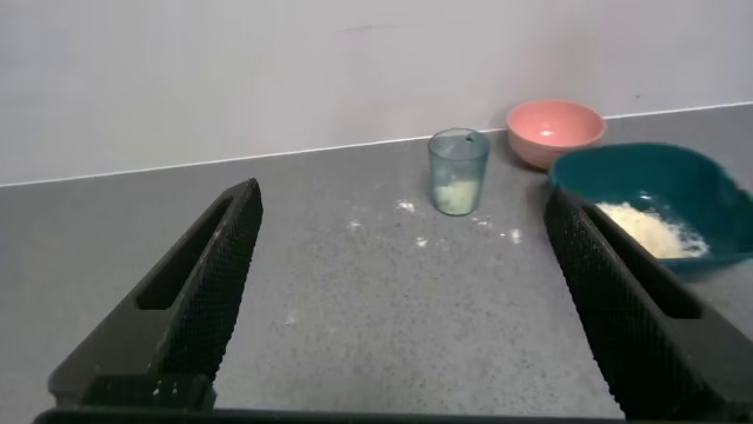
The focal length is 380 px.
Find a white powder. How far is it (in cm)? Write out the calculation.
Location: (455, 194)
Endpoints: (435, 197), (475, 197)
Size in pixels = 475 - 435 = 40 px
Actual size ≈ 5.8 cm
Distance = focal length * actual size / size in pixels = 380 * 5.8 / 40 = 55.1 cm
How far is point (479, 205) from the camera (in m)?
0.592
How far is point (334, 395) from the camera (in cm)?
40.2
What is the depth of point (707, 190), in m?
0.482
